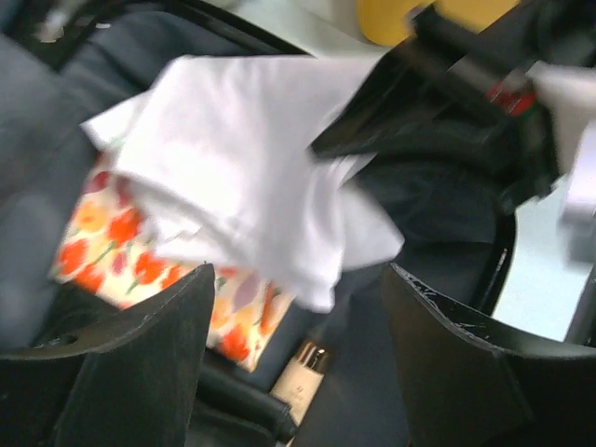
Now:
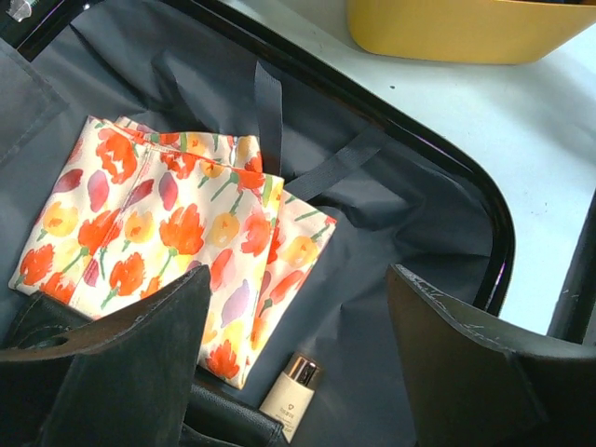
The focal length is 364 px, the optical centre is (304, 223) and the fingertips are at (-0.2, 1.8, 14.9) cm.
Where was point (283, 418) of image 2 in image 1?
[292, 400]
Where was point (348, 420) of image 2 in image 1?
[354, 403]
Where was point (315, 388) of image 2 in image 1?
[324, 372]
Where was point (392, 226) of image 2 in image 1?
[400, 216]
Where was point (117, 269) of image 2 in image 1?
[141, 261]
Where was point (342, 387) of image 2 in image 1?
[349, 373]
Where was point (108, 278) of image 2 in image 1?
[133, 269]
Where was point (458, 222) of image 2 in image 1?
[462, 210]
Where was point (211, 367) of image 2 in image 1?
[224, 351]
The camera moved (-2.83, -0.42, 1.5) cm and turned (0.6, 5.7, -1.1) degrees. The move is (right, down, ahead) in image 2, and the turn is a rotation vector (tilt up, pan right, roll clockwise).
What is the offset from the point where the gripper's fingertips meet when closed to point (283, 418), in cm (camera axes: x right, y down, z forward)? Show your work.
Match in image 1: (292, 400)
Lens distortion: small
With the camera's turn undone = (292, 400) rotated by (-0.6, -5.7, 1.1) degrees = (252, 406)
Disparity in x = 252 − 283 = -31 px
Pixels from centre = 252 − 304 = -52 px
Depth = (focal length × move right − pixels from centre × move ahead) ÷ disparity = (364 × (-2.83) − (-52) × 1.5) ÷ (-31) = (-1030.12 − (-78)) ÷ (-31) = -952.12 ÷ (-31) = 30.7 cm
Right of the camera ≈ -1.8 cm
Down from the camera ≈ 16.7 cm
From the fingertips = (right, down, depth) − fingertips = (-1.8, 16.7, 30.7) − (-0.2, 1.8, 14.9) = (-1.6, 14.9, 15.8) cm
Would closing now pinch that exact spot? no
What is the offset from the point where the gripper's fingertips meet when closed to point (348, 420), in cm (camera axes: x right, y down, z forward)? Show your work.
Match in image 1: (354, 403)
Lens distortion: small
With the camera's turn undone = (354, 403) rotated by (-0.6, -5.7, 1.1) degrees = (314, 407)
Disparity in x = 314 − 348 = -34 px
Pixels from centre = 314 − 304 = 10 px
Depth = (focal length × move right − pixels from centre × move ahead) ÷ disparity = (364 × (-2.83) − 10 × 1.5) ÷ (-34) = (-1030.12 − 15) ÷ (-34) = -1045.12 ÷ (-34) = 30.7 cm
Right of the camera ≈ 3.8 cm
Down from the camera ≈ 16.9 cm
From the fingertips = (right, down, depth) − fingertips = (3.8, 16.9, 30.7) − (-0.2, 1.8, 14.9) = (4.0, 15.1, 15.8) cm
Would closing now pinch that exact spot? no
